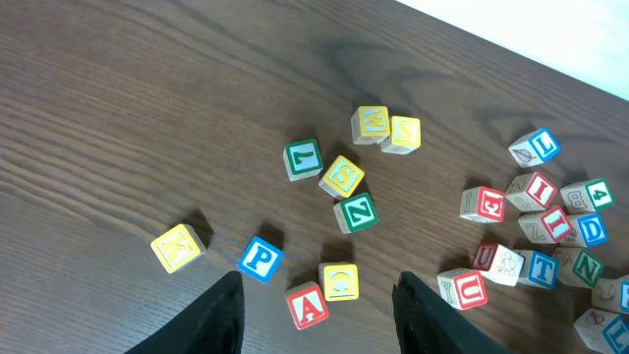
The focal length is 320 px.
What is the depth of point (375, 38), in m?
0.367
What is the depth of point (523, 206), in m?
0.346
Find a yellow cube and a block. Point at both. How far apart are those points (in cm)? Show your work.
Yellow cube: at (344, 176), depth ~ 29.8 cm
Block: at (178, 246), depth ~ 26.3 cm
Offset in the image plane ~ 15.2 cm
Depth offset = 29.8 - 26.3 = 3.5 cm
Total distance = sqrt(offset in the image plane**2 + depth offset**2) = sqrt(15.2**2 + 3.5**2) = 15.6 cm
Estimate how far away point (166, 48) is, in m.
0.325
